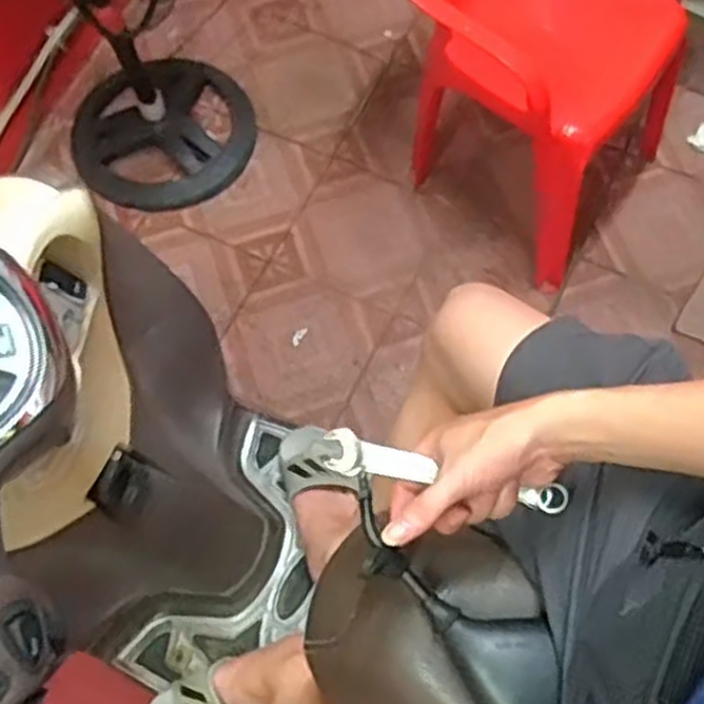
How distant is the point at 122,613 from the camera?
1.099m

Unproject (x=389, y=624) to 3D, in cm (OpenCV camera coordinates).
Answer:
(3.3, 21.8, 64.2)

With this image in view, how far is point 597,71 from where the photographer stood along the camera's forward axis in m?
1.515

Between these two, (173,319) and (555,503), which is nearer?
(555,503)

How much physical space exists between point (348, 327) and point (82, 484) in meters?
0.936

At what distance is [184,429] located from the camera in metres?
1.065

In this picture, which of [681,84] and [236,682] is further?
[681,84]

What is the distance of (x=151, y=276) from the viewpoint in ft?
3.066

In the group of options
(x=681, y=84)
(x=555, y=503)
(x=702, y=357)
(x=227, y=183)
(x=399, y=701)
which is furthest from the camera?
(x=227, y=183)

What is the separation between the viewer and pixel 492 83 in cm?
139.0

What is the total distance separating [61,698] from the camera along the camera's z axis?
4.448 feet

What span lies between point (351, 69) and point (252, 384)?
81.9cm

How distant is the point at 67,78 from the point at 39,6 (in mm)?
151

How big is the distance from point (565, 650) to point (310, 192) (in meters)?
1.465

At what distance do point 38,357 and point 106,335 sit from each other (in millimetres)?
301

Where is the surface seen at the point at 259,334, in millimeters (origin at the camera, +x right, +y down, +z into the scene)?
(-178, -32, 1743)

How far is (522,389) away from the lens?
0.665 m

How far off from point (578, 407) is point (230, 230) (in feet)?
4.756

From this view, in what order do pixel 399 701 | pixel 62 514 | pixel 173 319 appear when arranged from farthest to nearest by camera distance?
pixel 173 319
pixel 62 514
pixel 399 701

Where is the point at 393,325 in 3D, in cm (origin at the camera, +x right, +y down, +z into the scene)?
(9.8, -5.3, 171.3)

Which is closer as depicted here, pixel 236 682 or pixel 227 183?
pixel 236 682

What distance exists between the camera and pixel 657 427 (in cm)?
47.6

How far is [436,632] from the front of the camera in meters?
0.609
